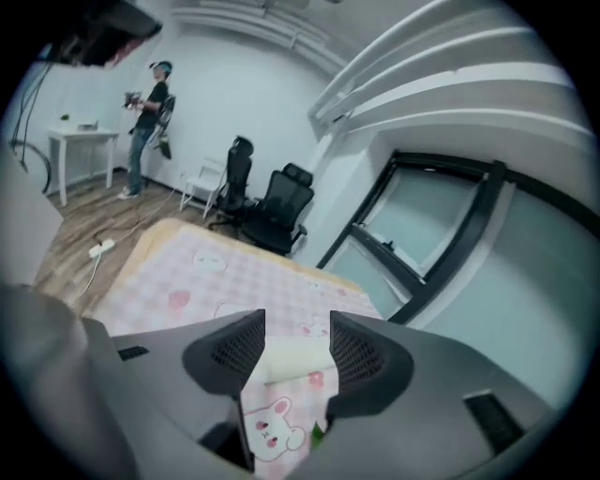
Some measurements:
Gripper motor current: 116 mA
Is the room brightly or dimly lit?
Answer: Fairly brightly lit
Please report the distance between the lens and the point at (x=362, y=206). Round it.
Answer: 50 inches.
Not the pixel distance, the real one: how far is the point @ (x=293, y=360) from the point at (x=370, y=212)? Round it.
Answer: 53 inches.
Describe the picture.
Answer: A wide-angle view past a grey gripper shows a table with a pink checked cover, some chairs, a window and a person standing near a white table.
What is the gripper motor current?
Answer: The gripper motor current is 116 mA.
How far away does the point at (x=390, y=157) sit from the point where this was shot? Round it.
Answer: 43 inches.
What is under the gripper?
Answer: A table with a pink checked cover
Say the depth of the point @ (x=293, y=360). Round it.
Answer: 8 inches.
